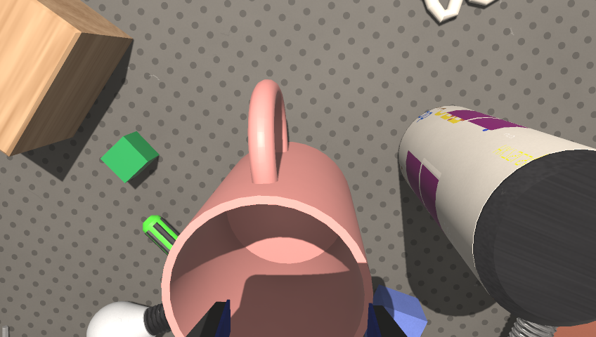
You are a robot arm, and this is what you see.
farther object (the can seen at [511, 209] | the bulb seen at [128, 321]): bulb
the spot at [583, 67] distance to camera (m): 0.241
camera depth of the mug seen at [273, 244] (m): 0.268
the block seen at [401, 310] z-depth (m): 0.252
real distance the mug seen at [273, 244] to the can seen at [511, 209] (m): 0.165
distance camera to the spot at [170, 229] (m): 0.264
